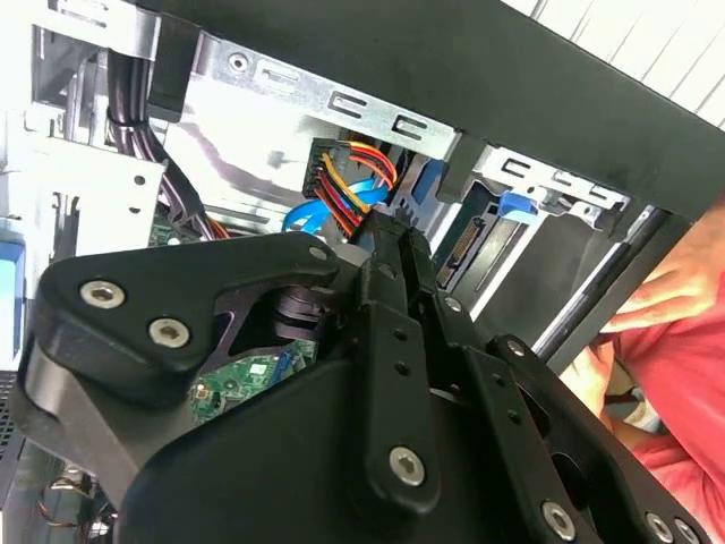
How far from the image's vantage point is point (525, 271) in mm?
277

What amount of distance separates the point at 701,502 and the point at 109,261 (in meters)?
0.792

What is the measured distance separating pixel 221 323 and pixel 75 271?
0.031 metres

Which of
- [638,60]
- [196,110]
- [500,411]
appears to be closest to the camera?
[500,411]

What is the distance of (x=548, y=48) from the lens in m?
0.135

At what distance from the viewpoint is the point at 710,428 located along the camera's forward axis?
22.71 inches

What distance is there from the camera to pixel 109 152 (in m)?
0.130

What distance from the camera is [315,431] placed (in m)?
0.070

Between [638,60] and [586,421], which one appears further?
[638,60]

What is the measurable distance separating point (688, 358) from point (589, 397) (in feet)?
0.699

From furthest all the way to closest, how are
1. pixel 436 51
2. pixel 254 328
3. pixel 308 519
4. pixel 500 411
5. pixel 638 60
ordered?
pixel 638 60
pixel 436 51
pixel 254 328
pixel 500 411
pixel 308 519

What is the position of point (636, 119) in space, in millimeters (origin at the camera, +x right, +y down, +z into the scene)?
(99, -54, 159)

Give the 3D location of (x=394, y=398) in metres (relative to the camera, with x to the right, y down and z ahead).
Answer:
(0.006, 0.021, 0.074)

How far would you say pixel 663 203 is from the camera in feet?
0.617

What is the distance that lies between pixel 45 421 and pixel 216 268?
38 mm

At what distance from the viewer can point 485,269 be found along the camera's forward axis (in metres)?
0.214

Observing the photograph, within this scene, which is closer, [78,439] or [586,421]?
[78,439]

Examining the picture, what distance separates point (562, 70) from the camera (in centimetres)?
14.1

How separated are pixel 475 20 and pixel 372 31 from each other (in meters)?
0.030

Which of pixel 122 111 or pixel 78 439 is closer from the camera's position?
pixel 78 439

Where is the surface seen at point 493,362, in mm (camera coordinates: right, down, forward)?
(29, 20, 98)

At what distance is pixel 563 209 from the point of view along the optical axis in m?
0.198

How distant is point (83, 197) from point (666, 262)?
0.481 m
